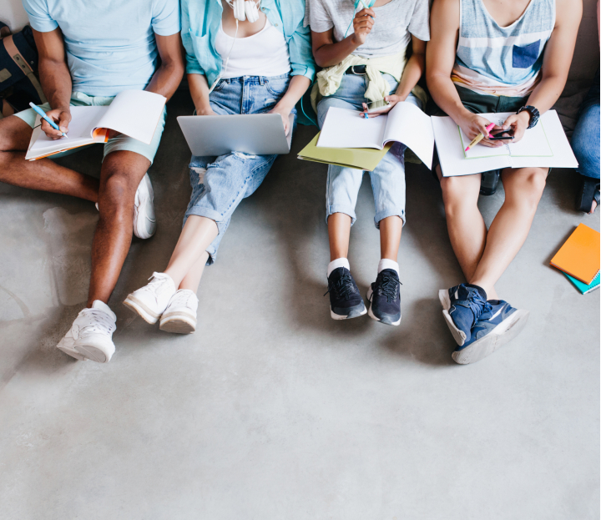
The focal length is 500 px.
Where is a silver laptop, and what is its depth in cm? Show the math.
Pixel: (236, 133)
Endpoints: (182, 131), (291, 135)
Size in pixels = √((291 - 182)² + (135 - 131)²) = 109 px
Actual size ≈ 33.4 cm
Depth = focal length × actual size / size in pixels = 500 × 33.4 / 109 = 153.2 cm
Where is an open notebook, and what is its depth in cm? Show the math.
Pixel: (505, 155)
Endpoints: (436, 148), (570, 147)
Size in pixels = √((570 - 436)² + (148 - 147)²) = 134 px
Actual size ≈ 40.0 cm
Depth = focal length × actual size / size in pixels = 500 × 40.0 / 134 = 149.3 cm
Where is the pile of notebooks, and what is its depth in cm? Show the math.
Pixel: (580, 259)
Endpoints: (580, 224), (582, 293)
Size in pixels = √((582 - 580)² + (293 - 224)²) = 69 px
Actual size ≈ 21.1 cm
Depth = focal length × actual size / size in pixels = 500 × 21.1 / 69 = 152.9 cm
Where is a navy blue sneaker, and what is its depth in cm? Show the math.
Pixel: (492, 331)
Endpoints: (457, 362), (517, 309)
Size in pixels = √((517 - 457)² + (362 - 309)²) = 80 px
Actual size ≈ 21.4 cm
Depth = focal length × actual size / size in pixels = 500 × 21.4 / 80 = 133.8 cm
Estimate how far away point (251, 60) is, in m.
1.68
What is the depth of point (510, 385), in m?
1.34
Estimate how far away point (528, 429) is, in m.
1.27
